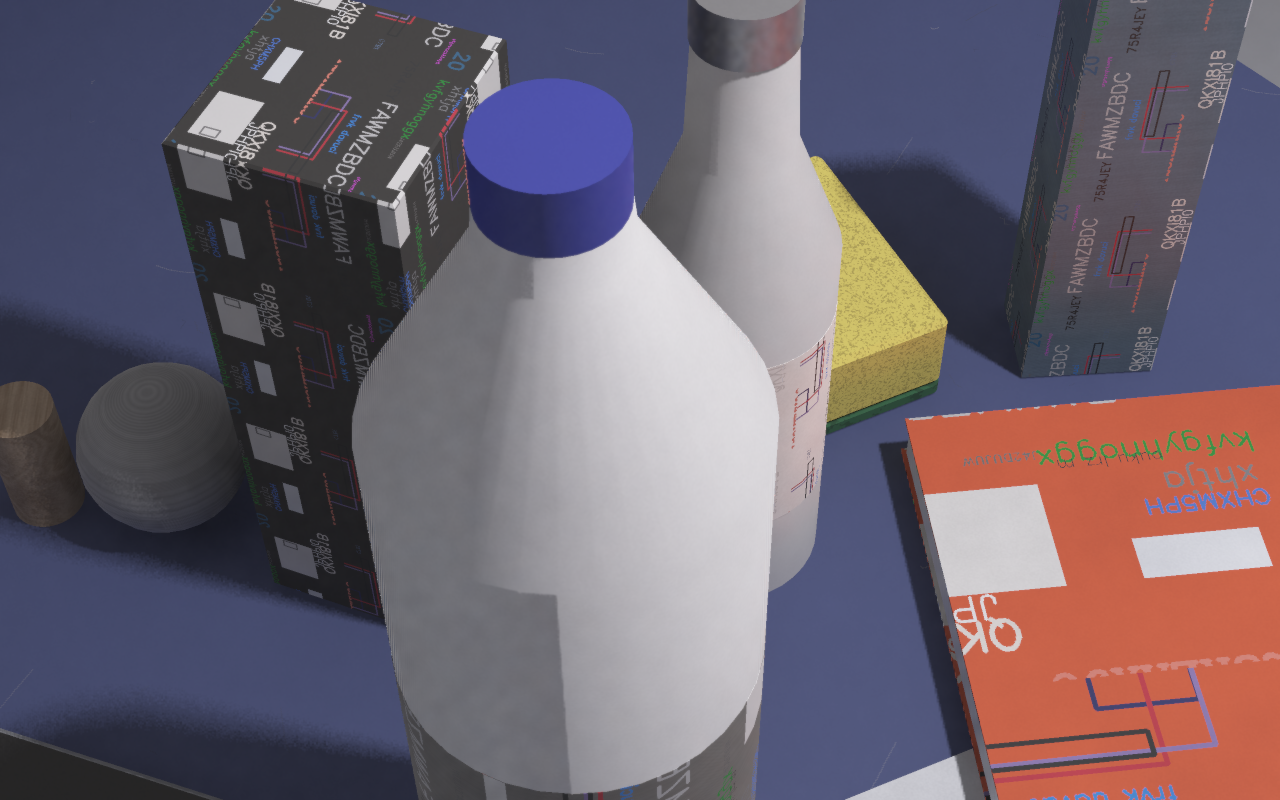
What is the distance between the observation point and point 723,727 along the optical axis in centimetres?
46.1

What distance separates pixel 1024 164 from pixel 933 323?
0.439 feet

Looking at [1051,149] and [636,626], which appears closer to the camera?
[636,626]

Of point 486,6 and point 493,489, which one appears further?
point 486,6

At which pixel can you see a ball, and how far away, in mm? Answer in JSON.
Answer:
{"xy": [160, 447], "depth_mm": 655}

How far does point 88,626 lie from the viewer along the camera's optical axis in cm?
67.2

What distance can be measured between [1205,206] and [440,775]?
44.3 centimetres

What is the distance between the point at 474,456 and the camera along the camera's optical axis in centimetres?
38.7

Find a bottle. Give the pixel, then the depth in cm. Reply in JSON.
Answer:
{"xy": [569, 486], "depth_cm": 38.6}

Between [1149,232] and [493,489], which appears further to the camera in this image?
[1149,232]

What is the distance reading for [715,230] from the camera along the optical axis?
558 millimetres

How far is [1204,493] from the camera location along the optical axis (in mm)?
677

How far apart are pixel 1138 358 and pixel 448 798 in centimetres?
35.2

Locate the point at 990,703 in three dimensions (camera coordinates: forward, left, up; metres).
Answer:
(0.626, -0.107, -0.093)

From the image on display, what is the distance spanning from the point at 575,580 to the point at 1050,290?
35.0 centimetres

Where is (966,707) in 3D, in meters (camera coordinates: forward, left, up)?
(0.645, -0.103, -0.097)

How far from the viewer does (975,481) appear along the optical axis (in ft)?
2.236

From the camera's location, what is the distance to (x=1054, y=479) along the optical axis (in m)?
0.682

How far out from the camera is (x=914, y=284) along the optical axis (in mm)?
714
